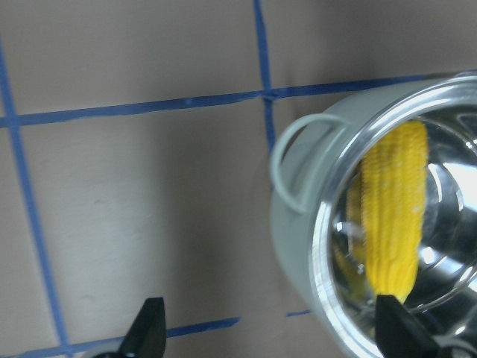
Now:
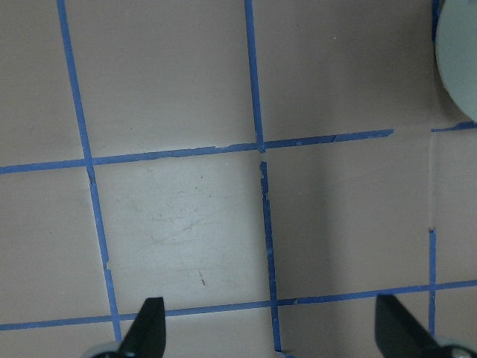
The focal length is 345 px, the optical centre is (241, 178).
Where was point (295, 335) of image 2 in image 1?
out of view
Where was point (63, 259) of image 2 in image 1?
out of view
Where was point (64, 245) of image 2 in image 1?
out of view
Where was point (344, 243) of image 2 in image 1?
out of view
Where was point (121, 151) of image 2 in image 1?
out of view
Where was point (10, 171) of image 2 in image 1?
out of view
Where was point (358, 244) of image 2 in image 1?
out of view
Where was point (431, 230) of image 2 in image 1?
out of view
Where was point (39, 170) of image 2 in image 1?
out of view
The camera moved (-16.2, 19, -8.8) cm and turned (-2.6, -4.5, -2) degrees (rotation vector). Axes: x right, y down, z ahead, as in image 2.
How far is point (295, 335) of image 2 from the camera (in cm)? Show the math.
In image 1: out of view, so can't triangulate
Depth ≈ 54.0 cm
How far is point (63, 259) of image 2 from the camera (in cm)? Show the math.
In image 1: out of view, so can't triangulate
Depth ≈ 51.0 cm
